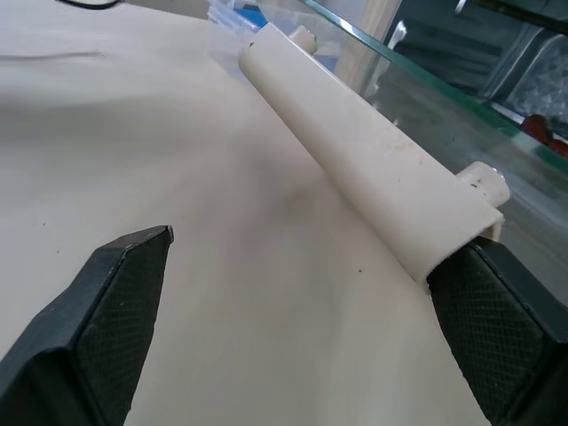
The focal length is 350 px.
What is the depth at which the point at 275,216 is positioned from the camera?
0.226 meters

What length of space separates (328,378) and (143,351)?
0.095 m

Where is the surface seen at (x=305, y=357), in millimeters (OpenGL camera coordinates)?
(11, -64, -153)

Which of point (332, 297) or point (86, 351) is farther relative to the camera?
point (332, 297)

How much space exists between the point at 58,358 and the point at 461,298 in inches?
3.03

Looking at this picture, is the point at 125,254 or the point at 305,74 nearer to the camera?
the point at 125,254

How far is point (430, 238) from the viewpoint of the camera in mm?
79

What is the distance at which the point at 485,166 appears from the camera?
3.26 inches

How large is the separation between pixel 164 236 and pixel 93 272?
0.030 m

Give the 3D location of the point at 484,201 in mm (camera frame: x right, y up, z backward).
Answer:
(44, 2, -74)

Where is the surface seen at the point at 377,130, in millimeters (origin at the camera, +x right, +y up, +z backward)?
(27, 23, -97)

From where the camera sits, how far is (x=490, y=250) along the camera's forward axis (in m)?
0.072

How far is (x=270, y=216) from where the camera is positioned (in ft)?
0.735

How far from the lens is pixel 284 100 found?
0.127m

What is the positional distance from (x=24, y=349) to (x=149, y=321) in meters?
0.029

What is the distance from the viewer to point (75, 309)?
0.059m

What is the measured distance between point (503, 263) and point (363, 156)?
0.043 meters

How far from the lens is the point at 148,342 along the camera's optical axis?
8.2 cm

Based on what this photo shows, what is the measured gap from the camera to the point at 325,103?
0.370 feet

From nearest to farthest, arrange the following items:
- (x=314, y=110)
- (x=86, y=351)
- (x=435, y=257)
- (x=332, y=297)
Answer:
1. (x=86, y=351)
2. (x=435, y=257)
3. (x=314, y=110)
4. (x=332, y=297)

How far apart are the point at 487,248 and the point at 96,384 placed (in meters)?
0.080

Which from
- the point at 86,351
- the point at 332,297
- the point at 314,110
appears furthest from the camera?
the point at 332,297

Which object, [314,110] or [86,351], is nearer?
[86,351]
